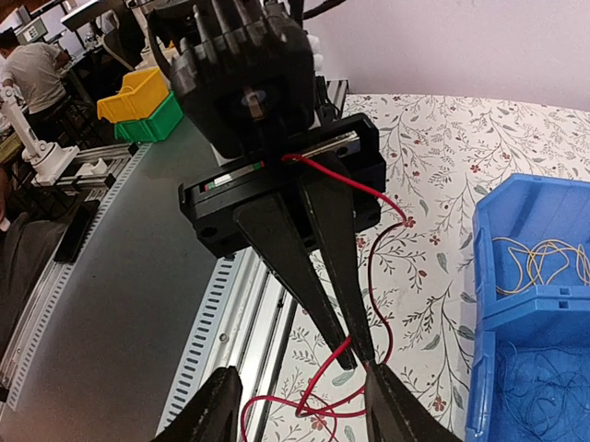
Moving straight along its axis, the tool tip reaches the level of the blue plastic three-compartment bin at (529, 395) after 7 centimetres.
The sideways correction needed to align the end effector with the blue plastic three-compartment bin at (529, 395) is 26 centimetres to the right.
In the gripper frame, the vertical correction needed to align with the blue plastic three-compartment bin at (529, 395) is 19 centimetres down.
